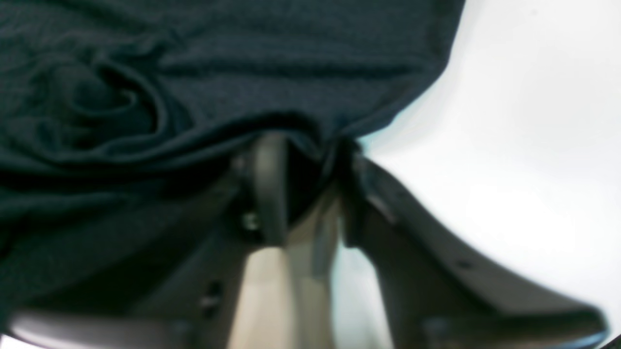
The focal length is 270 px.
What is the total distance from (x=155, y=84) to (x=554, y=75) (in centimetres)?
18.8

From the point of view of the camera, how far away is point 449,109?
125 mm

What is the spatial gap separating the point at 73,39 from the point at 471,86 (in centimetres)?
18.4

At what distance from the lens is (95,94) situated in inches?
4.19

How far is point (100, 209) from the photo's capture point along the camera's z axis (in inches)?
4.15

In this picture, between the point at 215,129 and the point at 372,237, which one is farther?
the point at 215,129

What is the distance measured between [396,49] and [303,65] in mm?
43

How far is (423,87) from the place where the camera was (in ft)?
0.391

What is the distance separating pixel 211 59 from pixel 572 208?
172mm

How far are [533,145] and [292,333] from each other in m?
0.134

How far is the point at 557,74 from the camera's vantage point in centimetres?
13.0

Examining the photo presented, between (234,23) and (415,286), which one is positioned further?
(234,23)

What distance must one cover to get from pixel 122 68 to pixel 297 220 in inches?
3.74

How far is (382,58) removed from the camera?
0.119 m

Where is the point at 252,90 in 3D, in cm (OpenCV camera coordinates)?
(-2.5, -3.6, 11.5)

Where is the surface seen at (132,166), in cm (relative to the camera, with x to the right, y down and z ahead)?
(-7.0, -0.3, 10.4)

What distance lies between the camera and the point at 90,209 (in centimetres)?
10.5

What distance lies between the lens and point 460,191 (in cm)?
11.7

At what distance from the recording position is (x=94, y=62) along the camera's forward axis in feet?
0.358

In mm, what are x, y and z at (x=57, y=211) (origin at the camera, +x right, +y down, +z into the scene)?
(-100, 14, 103)

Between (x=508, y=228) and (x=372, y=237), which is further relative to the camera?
(x=508, y=228)
